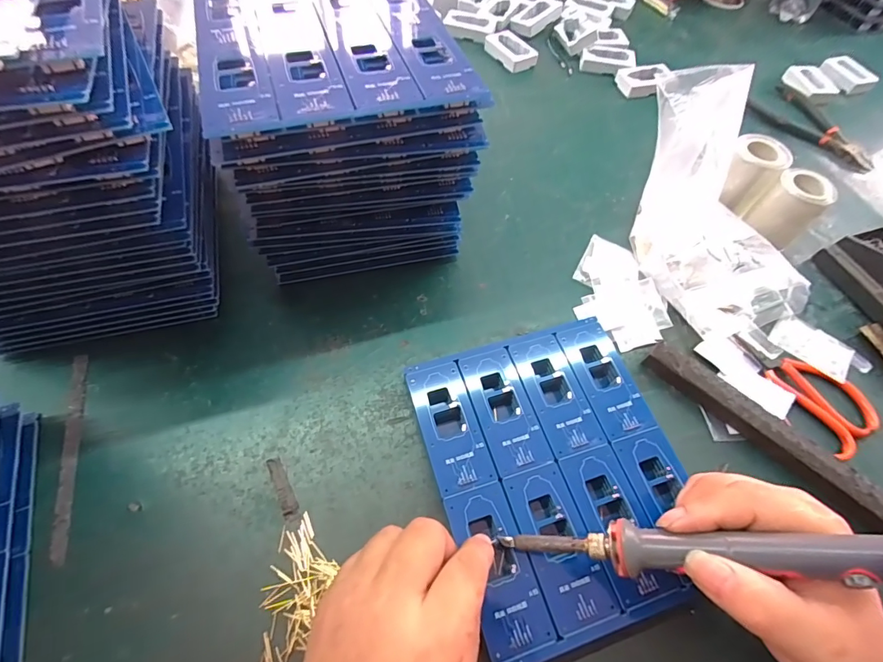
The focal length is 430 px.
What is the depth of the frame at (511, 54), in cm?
57.4
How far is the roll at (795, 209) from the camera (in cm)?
40.7
